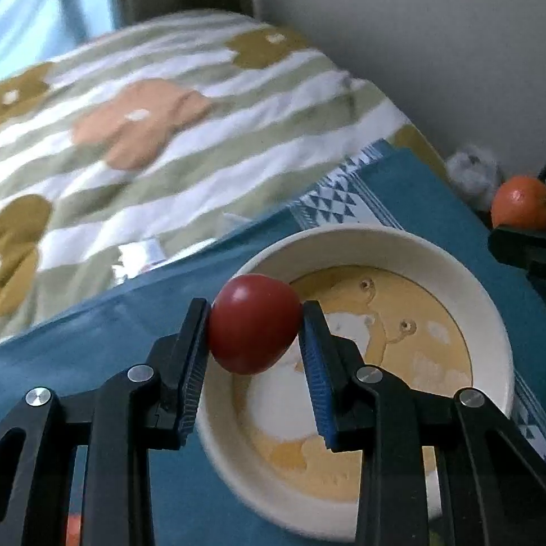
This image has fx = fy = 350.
**How wide is the red tomato, so I know how far to open the claw in inches? Round it.**
1 inch

**Find the distance between the orange and the camera.
A: 2 inches B: 1 inch C: 5 inches D: 9 inches**
C

**How far is the white bowl from me, looking through this camera?
A: 7 inches B: 4 inches**
A

